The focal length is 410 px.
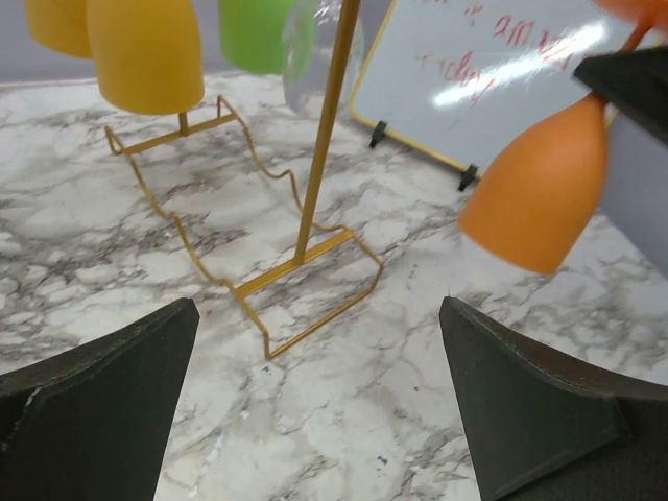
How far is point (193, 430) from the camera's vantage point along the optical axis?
35.5cm

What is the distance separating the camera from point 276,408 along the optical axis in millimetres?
380

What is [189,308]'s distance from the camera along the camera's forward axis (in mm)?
144

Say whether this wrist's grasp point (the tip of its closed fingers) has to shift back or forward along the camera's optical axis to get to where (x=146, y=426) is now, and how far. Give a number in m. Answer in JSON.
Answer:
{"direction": "back", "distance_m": 0.040}

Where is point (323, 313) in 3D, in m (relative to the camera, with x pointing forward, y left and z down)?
(0.449, 0.016, 0.063)

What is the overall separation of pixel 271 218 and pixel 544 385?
0.457 meters

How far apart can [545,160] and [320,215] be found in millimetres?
312

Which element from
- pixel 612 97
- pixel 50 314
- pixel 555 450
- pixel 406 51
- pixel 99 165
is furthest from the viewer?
pixel 406 51

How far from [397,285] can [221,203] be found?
0.785 ft

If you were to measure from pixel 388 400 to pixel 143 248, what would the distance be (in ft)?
1.012

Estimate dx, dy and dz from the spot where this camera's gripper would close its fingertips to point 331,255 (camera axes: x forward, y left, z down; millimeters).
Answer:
(348, 1, -19)

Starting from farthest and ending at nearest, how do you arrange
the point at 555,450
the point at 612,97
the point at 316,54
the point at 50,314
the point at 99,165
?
the point at 99,165 > the point at 50,314 > the point at 316,54 > the point at 612,97 > the point at 555,450

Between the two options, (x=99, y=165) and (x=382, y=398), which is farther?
(x=99, y=165)

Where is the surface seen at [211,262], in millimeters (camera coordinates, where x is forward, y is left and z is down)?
(458, 141, 8)

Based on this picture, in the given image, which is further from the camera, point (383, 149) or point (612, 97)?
point (383, 149)

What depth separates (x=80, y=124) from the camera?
54.0 cm

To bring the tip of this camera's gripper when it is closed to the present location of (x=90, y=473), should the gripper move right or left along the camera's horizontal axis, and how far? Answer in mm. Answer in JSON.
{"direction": "left", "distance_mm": 45}

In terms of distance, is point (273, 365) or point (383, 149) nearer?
point (273, 365)

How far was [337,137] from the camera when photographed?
0.633 metres

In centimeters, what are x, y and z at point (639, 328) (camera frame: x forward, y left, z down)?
(52.8, -39.4, 9.5)

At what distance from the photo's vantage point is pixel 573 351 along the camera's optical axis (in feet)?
1.594

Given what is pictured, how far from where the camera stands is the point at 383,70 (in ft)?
2.004

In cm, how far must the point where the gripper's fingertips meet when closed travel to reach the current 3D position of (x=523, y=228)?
18.3

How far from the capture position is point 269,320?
430mm

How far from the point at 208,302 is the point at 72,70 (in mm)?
434

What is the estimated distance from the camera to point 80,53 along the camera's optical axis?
1.102ft

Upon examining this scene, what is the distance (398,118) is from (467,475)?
0.479 m
